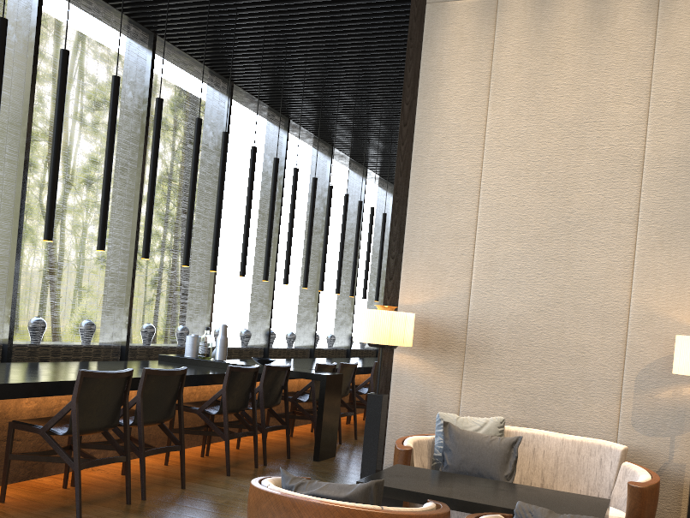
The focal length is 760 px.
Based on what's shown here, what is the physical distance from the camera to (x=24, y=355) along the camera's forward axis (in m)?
6.42

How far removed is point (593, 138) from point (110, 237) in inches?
197

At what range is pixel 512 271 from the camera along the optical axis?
478cm

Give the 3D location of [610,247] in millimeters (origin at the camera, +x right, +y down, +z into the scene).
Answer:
(1589, -64, 4571)

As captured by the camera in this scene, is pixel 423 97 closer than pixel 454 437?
No

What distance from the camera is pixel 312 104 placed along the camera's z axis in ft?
32.4

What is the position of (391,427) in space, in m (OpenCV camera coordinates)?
(0.31, 1.12, 4.96)

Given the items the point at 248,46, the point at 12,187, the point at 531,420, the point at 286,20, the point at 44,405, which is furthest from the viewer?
the point at 248,46

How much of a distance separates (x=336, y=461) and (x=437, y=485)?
10.9 feet

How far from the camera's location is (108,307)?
7.39 m

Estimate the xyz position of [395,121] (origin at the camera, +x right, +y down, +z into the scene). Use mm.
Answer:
(668, -1797, 10173)

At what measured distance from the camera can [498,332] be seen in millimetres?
4763

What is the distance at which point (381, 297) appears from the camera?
47.7ft

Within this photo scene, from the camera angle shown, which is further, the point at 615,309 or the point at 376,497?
the point at 615,309

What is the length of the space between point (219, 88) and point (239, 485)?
17.4 feet

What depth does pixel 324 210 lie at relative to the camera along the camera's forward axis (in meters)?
11.9

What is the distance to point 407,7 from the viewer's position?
6.68 meters

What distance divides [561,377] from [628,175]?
49.9 inches

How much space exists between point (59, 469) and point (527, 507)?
12.4 feet

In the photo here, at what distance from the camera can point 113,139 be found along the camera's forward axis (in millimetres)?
5551

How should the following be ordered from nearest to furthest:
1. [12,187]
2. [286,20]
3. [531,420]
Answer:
[531,420] → [12,187] → [286,20]

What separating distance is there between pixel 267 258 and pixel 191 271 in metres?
1.33

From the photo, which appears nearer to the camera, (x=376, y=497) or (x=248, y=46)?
(x=376, y=497)
